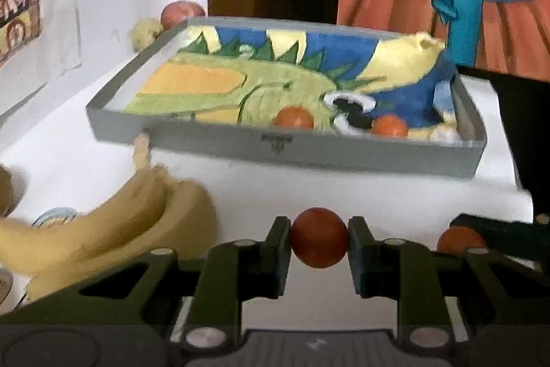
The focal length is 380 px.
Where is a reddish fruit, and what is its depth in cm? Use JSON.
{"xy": [458, 238], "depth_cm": 16.9}
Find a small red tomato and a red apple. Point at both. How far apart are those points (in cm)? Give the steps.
Small red tomato: pixel (386, 124), depth ≈ 32.2 cm
Red apple: pixel (178, 11), depth ≈ 50.4 cm
Gap across the image ≈ 31.0 cm
Depth gap = 50.4 - 32.2 = 18.2 cm
Straight-line distance = sqrt(gap across the image^2 + depth gap^2) = sqrt(31.0^2 + 18.2^2) = 35.9 cm
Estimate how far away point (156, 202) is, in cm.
23.7
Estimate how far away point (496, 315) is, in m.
0.06
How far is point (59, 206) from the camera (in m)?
0.25
